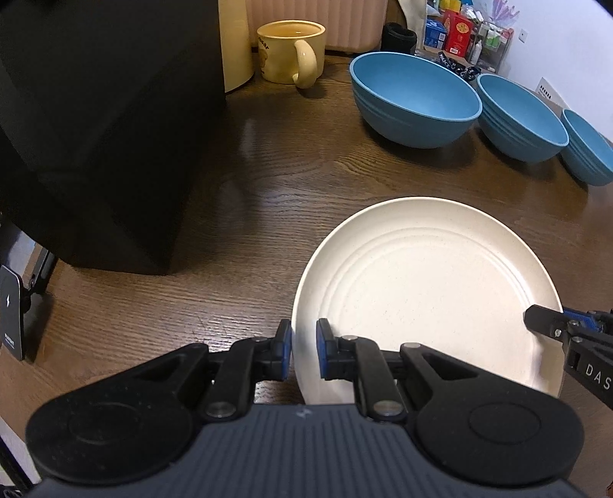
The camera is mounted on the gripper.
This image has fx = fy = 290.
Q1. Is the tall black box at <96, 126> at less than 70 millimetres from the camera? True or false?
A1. False

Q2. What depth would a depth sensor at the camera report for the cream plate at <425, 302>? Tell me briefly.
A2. The cream plate at <425, 302> has a depth from the camera of 184 millimetres.

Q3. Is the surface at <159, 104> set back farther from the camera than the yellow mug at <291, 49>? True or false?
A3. False

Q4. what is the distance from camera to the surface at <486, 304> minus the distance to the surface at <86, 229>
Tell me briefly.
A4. The difference in camera distance, the surface at <486, 304> minus the surface at <86, 229>, is 29 millimetres.

